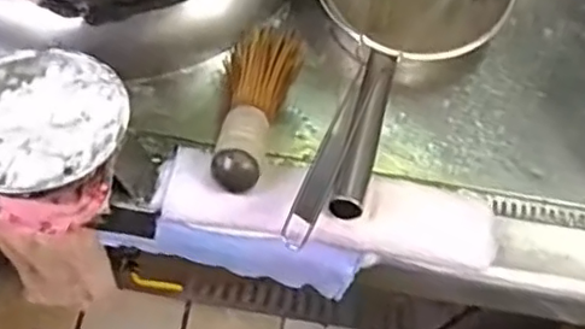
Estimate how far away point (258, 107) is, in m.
0.739
